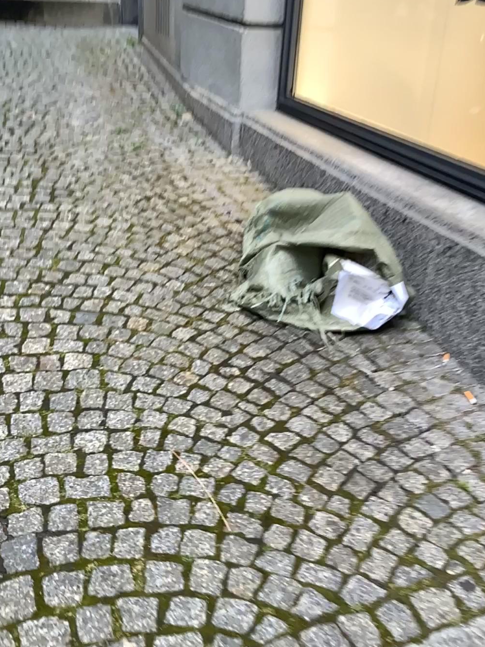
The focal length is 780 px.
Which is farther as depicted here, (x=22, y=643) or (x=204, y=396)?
(x=204, y=396)

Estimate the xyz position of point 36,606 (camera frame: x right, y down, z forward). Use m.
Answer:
(-0.29, 0.39, 1.11)

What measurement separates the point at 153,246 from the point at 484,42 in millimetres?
1506

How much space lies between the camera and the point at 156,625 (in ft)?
3.60

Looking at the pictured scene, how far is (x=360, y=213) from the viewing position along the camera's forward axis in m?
1.91

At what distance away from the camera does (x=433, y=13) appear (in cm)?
299

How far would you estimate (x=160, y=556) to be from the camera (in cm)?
121

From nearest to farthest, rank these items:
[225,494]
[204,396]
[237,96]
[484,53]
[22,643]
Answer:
[22,643]
[225,494]
[204,396]
[484,53]
[237,96]

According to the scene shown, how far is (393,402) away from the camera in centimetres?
161

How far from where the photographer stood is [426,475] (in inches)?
55.7

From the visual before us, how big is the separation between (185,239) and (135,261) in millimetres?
204

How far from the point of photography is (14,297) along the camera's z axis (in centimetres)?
187

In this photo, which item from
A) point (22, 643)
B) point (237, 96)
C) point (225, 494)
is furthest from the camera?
point (237, 96)

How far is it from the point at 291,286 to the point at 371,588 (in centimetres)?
84

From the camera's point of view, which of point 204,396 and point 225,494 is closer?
point 225,494

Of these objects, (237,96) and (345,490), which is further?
(237,96)

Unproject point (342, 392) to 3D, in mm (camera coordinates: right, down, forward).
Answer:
(208, 143, 1631)

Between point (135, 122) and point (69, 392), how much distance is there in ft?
6.16

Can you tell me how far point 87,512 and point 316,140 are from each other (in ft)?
4.86

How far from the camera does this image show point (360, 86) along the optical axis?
3.07 metres

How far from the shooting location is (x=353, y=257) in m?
1.87

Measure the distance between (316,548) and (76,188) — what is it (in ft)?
5.36

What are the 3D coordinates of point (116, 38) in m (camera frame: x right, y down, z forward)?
(-0.76, -1.72, 4.62)
